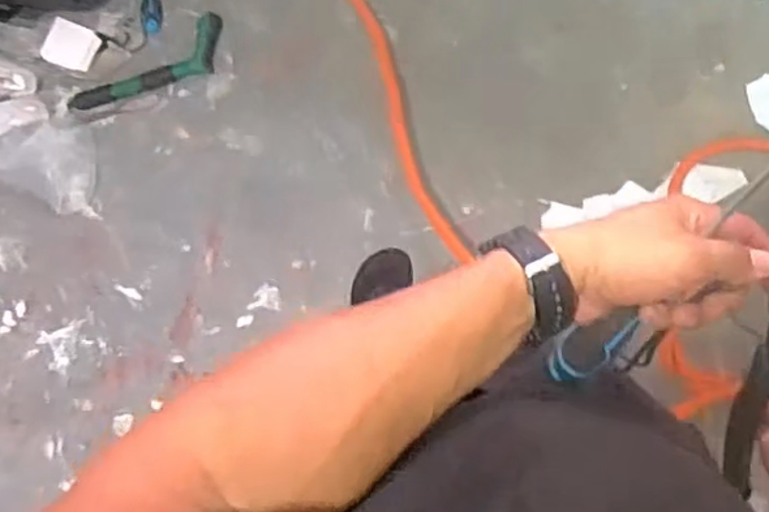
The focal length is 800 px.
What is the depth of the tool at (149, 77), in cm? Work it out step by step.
Edge pixels: (70, 112), (221, 17)
Real span across the line of sight ≈ 34.7 cm
Span in the image = √((221 - 70)² + (112 - 17)²) = 178 px
Distance from the camera = focal length · real span / span in the image = 800 · 34.7 / 178 = 156.0 cm
